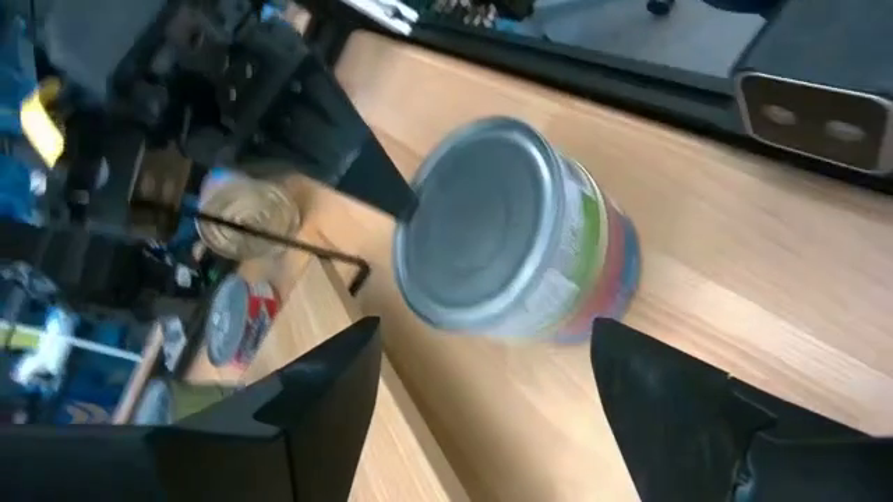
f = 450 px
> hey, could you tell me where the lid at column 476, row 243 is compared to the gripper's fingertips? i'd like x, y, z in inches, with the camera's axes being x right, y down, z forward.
(0.0, -1.0, 2.7)
